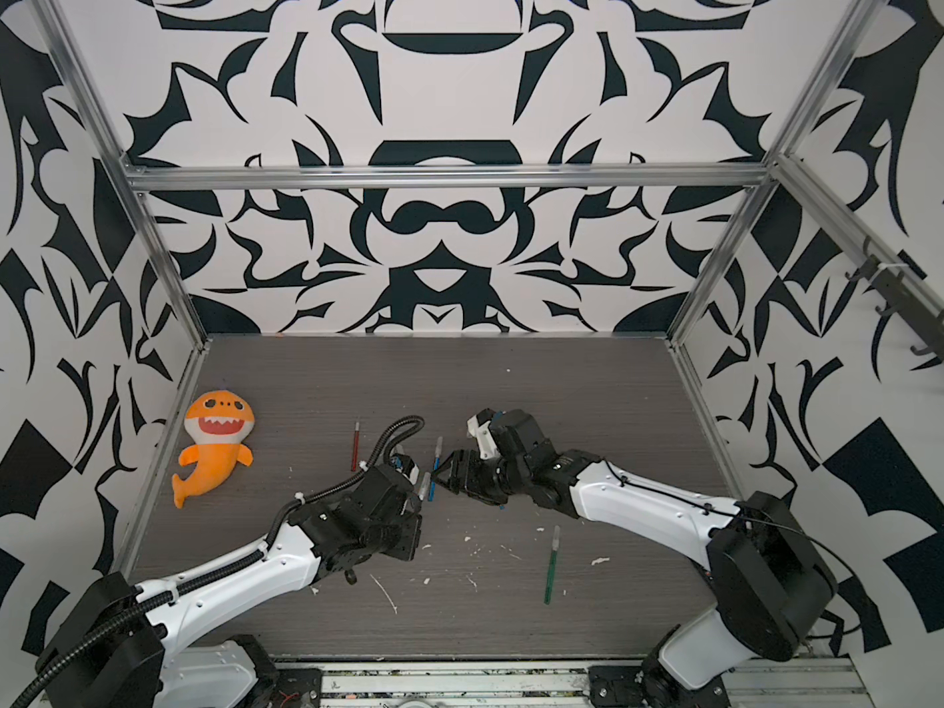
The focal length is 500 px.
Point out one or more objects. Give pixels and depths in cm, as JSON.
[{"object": "red knife", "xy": [354, 448], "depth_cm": 102.4}, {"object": "green knife", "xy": [553, 553], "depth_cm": 88.8}, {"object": "orange shark plush toy", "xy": [218, 423], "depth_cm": 97.1}]
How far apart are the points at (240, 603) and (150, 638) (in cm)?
9.0
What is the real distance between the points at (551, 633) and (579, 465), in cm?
34.1
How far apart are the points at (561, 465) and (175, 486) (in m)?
0.696
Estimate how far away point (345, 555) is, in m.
0.583
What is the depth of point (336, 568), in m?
0.587
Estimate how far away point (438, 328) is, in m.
1.259
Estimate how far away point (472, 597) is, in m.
0.855
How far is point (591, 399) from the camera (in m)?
1.121
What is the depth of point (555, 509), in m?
0.645
